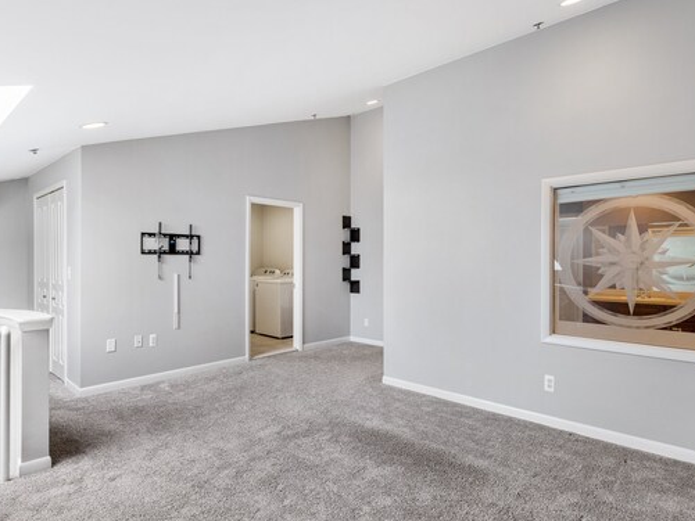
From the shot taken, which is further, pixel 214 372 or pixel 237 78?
pixel 214 372

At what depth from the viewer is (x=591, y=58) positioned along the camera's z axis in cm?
323

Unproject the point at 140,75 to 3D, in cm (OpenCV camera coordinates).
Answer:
(-117, -105, 261)

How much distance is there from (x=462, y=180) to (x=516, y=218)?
1.89ft

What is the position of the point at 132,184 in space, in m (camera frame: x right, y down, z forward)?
(-2.05, -0.72, 4.36)

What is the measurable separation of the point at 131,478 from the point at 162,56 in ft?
7.56

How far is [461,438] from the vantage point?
313cm

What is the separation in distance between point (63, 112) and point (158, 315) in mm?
2164

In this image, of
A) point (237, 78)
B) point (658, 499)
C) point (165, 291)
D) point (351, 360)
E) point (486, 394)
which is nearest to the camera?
point (658, 499)

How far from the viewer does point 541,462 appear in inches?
110

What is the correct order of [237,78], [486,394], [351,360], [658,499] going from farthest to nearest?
[351,360] > [486,394] > [237,78] > [658,499]

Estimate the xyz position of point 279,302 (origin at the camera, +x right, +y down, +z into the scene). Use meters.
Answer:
(-1.00, 0.63, 6.73)

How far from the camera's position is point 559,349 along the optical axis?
11.0 feet

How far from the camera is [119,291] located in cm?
428

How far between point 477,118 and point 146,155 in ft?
10.1

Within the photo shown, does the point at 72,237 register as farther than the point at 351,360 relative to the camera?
No

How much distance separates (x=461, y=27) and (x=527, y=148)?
3.30 ft

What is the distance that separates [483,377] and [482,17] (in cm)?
265

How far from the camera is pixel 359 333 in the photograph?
6549mm

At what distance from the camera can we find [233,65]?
2.86 metres

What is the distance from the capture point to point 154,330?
177 inches

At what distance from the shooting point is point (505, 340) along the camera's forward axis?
11.8 ft

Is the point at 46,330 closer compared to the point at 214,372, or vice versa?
the point at 46,330
